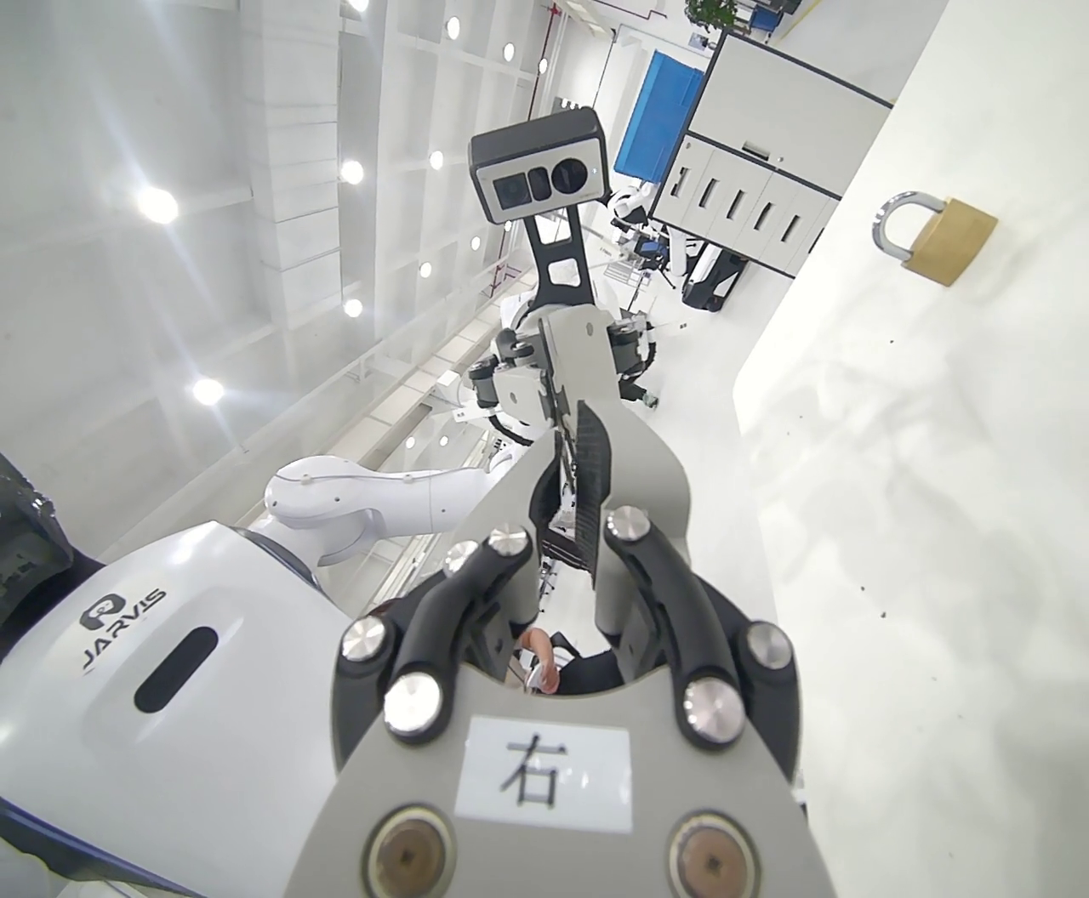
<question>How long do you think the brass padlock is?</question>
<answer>Estimated 64 millimeters.</answer>
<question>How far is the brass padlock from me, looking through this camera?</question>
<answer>Close to 228 millimeters.</answer>
